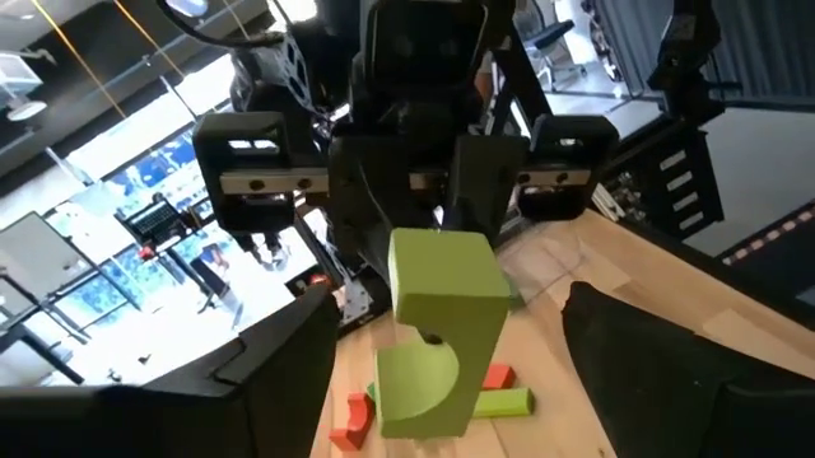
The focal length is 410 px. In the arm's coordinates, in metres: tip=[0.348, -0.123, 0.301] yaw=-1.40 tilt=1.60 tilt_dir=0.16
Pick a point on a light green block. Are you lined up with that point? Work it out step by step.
Light green block: pixel (451, 291)
Going straight down, the gripper lands at: (449, 304)
Gap right in the picture ≈ 0.003 m
Gap up in the picture ≈ -0.007 m (measured parallel to the ground, though from here the point appears above the landing spot)
Picture right, in the arm's axes = (cos(yaw), sin(yaw)) = (cos(-1.40), sin(-1.40)) = (0.170, -0.985)
Picture up, in the arm's axes = (-sin(yaw), cos(yaw)) = (0.985, 0.170)
Move = gap right * picture right + gap up * picture up = 0.003 * (0.170, -0.985) + (-0.007) * (0.985, 0.170) = (-0.006, -0.004) m
Goal = tip + move = (0.348, -0.123) + (-0.006, -0.004) = (0.342, -0.127) m
Distance to move = sqrt((-0.006)^2 + (-0.004)^2) = 0.007 m
Lined up (within 0.02 m)? 0.007 < 0.02, so yes
